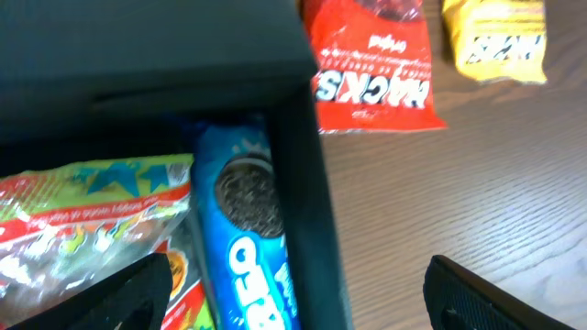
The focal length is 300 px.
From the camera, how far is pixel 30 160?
0.15m

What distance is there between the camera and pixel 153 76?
3.84 inches

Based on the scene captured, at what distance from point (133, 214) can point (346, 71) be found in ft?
0.48

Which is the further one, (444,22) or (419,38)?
(444,22)

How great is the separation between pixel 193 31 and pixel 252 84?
28mm

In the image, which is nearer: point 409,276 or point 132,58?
point 132,58

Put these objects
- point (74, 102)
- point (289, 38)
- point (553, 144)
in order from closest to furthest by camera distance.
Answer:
1. point (74, 102)
2. point (289, 38)
3. point (553, 144)

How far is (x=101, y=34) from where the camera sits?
3.80 inches

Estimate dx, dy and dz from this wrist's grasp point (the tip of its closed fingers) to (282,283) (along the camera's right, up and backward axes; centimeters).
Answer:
(-0.6, -2.7, -5.8)

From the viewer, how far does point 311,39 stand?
0.18 metres

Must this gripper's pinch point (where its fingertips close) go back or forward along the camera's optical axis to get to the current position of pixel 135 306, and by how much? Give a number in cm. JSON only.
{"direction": "back", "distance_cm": 1.9}

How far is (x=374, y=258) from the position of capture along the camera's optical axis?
8.81 inches

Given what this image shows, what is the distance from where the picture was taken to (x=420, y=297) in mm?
240

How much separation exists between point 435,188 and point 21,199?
0.847 feet

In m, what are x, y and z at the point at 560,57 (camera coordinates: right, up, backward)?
(0.273, 0.112, -0.304)

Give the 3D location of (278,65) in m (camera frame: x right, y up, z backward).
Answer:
(-0.007, 0.038, -0.113)

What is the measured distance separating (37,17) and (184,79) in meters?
0.05

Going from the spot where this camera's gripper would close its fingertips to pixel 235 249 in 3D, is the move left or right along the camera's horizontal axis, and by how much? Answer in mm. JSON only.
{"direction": "left", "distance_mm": 28}

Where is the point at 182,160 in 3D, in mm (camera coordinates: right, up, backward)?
(-53, 2, -140)

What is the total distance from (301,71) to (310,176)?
0.04 metres

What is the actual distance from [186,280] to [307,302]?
66mm

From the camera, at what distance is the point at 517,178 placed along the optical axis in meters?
0.28

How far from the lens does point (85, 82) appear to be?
0.297 ft

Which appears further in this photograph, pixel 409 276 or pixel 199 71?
pixel 409 276

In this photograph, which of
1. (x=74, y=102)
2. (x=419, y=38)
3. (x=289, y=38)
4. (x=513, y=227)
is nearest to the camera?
(x=74, y=102)

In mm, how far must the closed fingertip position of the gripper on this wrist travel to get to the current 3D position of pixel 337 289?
40

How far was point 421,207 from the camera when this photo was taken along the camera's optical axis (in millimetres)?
240
